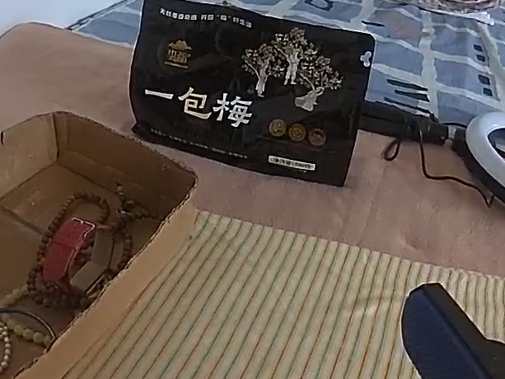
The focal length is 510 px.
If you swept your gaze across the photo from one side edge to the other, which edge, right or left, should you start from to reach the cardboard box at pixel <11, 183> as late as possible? Right
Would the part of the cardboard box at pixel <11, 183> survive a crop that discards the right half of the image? Yes
